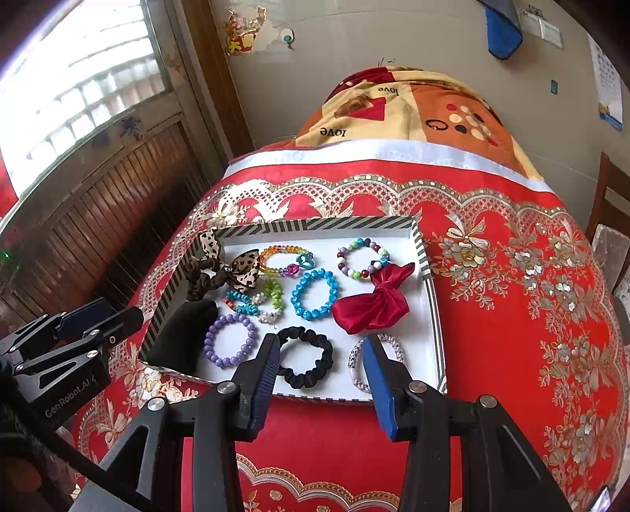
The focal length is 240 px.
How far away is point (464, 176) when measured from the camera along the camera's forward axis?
327 mm

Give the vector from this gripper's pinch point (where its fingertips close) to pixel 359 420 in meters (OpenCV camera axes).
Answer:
(0.037, 0.090, 0.060)

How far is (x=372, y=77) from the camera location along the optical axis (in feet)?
1.536

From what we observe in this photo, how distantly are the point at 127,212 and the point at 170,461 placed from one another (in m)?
0.574

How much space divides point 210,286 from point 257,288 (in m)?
0.061

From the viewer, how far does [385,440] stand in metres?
0.173

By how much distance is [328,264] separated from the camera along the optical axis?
310 millimetres

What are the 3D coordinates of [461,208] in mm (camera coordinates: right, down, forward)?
(227, -112, 322)

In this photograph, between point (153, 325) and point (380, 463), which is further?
point (153, 325)

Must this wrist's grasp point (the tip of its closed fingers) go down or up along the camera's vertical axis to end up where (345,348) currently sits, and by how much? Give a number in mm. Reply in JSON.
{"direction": "down", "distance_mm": 32}

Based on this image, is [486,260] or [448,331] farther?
[486,260]

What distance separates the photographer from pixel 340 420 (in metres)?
0.193

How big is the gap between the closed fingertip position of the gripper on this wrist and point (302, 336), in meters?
0.118

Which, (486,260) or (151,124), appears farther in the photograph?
(151,124)

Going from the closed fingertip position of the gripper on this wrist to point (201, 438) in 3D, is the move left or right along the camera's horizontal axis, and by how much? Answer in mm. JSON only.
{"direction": "left", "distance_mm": 34}

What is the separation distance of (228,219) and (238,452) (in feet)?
1.256

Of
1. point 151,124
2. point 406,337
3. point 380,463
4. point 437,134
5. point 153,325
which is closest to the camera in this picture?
point 380,463

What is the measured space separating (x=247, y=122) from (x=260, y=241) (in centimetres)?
61.4

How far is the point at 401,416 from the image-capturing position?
0.223ft

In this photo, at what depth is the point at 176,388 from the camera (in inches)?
9.17

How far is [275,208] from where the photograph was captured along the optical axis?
0.397 meters

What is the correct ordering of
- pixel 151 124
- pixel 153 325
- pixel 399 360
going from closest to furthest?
pixel 399 360 < pixel 153 325 < pixel 151 124

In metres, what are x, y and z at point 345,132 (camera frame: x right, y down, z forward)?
(0.056, -0.295, 0.419)

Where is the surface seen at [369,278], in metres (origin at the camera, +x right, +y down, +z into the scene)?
(0.062, -0.001, 0.285)

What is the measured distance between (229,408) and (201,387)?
0.205m

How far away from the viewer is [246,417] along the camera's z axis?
0.068 metres

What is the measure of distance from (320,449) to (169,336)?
193 millimetres
